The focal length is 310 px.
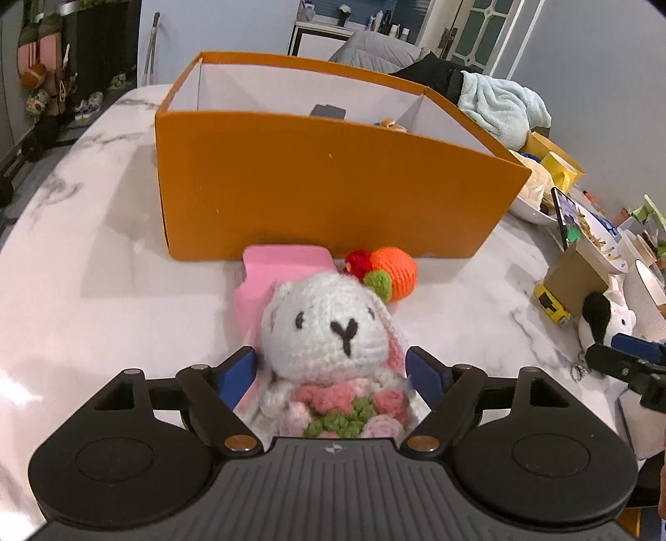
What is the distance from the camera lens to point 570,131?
30.43 inches

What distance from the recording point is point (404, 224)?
24.2 cm

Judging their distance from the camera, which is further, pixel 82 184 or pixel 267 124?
pixel 82 184

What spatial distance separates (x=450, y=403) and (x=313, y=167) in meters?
0.153

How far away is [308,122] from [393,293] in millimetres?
128

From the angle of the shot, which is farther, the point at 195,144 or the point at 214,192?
the point at 214,192

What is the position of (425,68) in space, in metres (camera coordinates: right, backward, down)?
(0.286, -0.782, -0.657)

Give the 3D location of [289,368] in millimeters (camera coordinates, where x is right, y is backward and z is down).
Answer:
(-18, -122, 36)

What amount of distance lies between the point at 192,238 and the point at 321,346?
13.5cm

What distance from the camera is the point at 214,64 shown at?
0.266 m

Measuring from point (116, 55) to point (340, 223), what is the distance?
362.3 centimetres

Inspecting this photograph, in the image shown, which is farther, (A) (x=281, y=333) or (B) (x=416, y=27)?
(B) (x=416, y=27)

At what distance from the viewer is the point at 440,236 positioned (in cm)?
26.6

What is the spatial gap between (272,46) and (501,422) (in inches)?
78.16

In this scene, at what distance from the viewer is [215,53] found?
0.256m

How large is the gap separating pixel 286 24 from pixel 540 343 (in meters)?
1.913

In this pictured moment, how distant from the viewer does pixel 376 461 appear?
0.055 m

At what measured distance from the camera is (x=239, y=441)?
61 millimetres

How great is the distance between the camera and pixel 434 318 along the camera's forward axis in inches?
9.61

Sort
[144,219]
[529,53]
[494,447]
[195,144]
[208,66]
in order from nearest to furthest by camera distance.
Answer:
[494,447] → [195,144] → [144,219] → [208,66] → [529,53]

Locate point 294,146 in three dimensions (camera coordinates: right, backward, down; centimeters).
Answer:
(-2.2, -16.6, -7.6)

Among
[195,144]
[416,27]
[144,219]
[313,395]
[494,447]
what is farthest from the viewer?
[416,27]

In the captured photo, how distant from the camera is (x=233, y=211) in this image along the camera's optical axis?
192 mm
